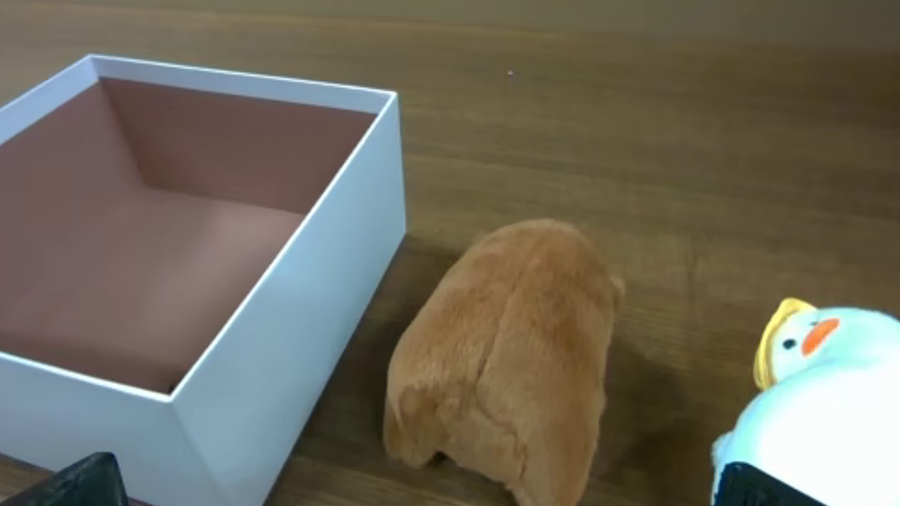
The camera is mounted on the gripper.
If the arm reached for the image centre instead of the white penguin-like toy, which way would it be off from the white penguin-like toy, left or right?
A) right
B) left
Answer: B) left
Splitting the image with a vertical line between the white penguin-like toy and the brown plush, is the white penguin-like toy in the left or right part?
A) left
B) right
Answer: B) right
